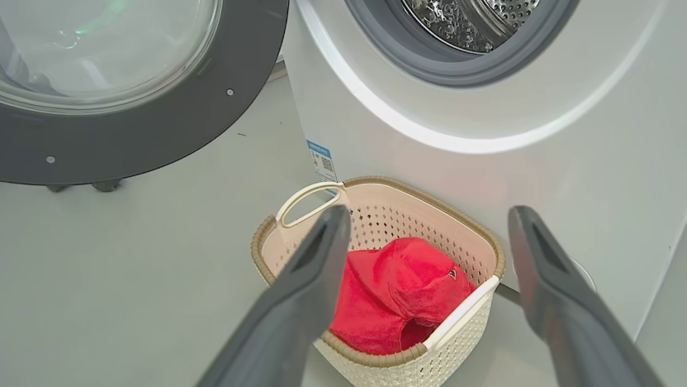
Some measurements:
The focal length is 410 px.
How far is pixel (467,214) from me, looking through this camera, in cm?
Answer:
44.5 cm
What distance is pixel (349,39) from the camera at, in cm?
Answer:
45.8 cm
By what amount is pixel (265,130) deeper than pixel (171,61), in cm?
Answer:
61.0 cm
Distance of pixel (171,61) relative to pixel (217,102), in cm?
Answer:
5.5 cm
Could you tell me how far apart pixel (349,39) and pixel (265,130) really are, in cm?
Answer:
61.8 cm
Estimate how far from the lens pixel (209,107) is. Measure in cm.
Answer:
45.6 cm
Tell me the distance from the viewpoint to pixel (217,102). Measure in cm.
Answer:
45.8 cm
